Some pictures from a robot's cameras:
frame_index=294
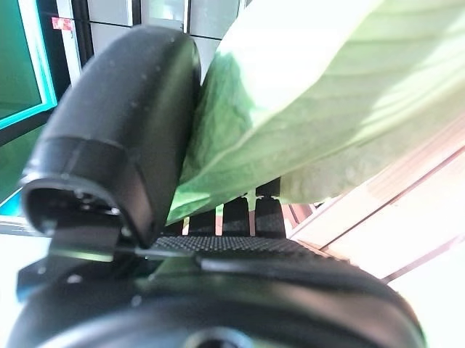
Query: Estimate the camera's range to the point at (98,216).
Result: ~2.1 inches
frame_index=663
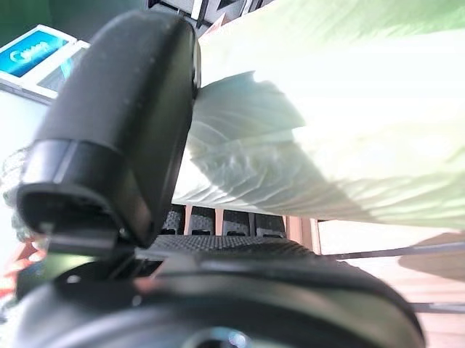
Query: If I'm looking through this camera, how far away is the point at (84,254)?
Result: ~1.9 inches
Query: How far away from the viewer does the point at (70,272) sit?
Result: ~1.9 inches
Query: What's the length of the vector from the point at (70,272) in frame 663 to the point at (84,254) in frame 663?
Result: ~0.2 inches
